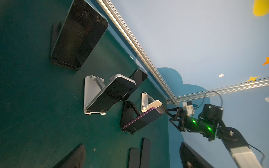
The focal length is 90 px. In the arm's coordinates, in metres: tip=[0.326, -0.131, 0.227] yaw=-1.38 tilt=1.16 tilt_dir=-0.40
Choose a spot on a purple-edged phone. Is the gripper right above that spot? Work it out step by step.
Purple-edged phone: pixel (143, 120)
Spot straight below the gripper: (58, 141)
Error right in the picture ≈ 0.217 m
Error up in the picture ≈ 0.055 m
Picture right, in the arm's axes = (cos(yaw), sin(yaw)) = (cos(-1.38), sin(-1.38)) = (0.190, -0.982)
Picture up, in the arm's axes = (-sin(yaw), cos(yaw)) = (0.982, 0.190)
Move = error right × picture right + error up × picture up = 0.217 × (0.190, -0.982) + 0.055 × (0.982, 0.190) = (0.095, -0.203) m
New position = tip + move = (0.326, -0.131) + (0.095, -0.203) = (0.421, -0.334) m
Length of the move = √(0.095² + (-0.203)²) = 0.224 m
Lined up (within 0.02 m)? 0.224 ≥ 0.02, so no
